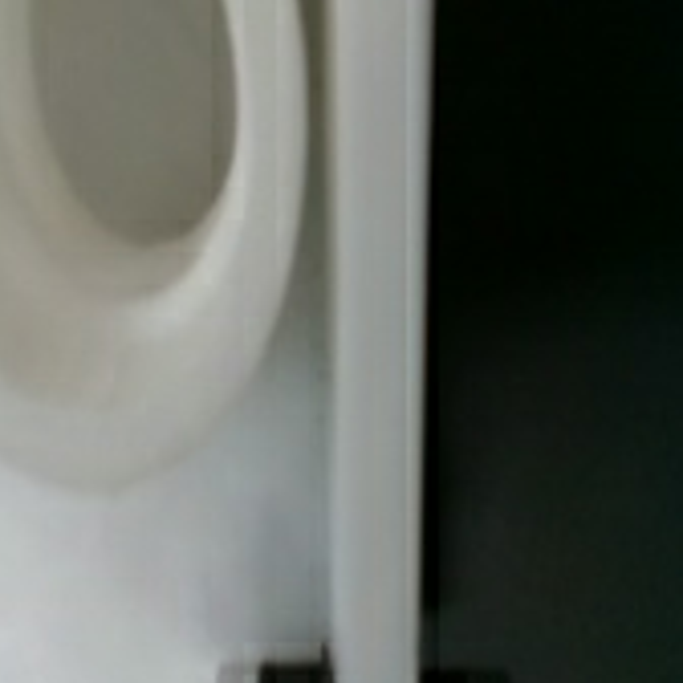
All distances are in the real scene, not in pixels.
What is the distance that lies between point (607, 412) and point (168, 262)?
2.37 inches

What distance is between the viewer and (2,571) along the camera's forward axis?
6.9cm

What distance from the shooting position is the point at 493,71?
0.078 m

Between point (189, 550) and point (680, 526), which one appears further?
point (680, 526)

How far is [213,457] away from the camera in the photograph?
0.069 meters

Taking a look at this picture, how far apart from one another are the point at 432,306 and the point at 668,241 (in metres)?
0.031

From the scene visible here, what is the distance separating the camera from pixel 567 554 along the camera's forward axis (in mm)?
92

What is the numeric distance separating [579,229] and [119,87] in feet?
0.184

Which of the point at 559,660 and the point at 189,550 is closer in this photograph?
the point at 189,550

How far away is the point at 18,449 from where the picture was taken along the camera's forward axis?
2.09 inches

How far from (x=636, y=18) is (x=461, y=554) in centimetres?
4.4

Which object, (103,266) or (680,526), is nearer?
(103,266)

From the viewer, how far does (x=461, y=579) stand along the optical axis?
91 millimetres

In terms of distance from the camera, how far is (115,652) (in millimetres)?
72

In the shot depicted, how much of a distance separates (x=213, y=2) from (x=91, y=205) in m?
0.016

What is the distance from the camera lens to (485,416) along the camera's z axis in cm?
8.7

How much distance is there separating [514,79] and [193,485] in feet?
0.152

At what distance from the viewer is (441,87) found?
0.255ft

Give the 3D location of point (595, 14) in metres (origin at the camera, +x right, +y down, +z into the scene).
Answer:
(0.030, -0.022, 0.078)

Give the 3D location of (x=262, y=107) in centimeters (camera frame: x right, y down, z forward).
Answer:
(-0.7, -1.1, 5.5)

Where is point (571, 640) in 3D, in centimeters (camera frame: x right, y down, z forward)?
(3.4, 2.5, 9.5)
